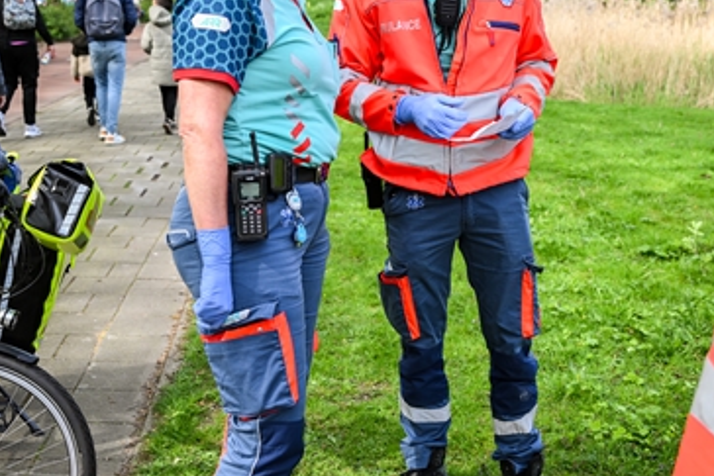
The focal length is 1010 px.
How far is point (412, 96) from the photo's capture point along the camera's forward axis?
119 inches

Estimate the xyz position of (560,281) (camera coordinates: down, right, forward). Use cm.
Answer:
(25, 120, 590)

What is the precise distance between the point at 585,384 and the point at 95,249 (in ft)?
12.5

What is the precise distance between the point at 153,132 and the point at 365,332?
7559 mm

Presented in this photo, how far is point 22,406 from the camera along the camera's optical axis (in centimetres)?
313

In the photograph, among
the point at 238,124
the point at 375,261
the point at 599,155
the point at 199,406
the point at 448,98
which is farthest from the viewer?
the point at 599,155

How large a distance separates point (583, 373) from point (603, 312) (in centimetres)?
87

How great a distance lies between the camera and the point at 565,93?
1370cm

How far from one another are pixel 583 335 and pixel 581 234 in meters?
2.11

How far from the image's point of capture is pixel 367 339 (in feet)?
16.7

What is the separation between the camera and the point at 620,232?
699 centimetres

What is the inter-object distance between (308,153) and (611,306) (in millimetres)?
3258

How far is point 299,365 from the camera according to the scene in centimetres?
262

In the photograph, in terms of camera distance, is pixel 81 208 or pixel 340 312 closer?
pixel 81 208

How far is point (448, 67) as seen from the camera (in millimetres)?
3106

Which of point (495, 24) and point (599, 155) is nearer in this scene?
point (495, 24)

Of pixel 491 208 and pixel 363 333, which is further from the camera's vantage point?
pixel 363 333

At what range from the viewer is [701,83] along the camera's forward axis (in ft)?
43.4

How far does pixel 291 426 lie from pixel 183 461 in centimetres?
138

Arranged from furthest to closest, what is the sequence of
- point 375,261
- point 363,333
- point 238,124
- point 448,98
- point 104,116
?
1. point 104,116
2. point 375,261
3. point 363,333
4. point 448,98
5. point 238,124

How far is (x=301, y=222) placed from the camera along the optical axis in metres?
2.55

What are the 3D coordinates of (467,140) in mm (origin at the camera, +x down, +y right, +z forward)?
(-296, 335, 3013)

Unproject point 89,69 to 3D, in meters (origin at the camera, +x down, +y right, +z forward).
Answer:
(-1.93, -3.05, 11.66)
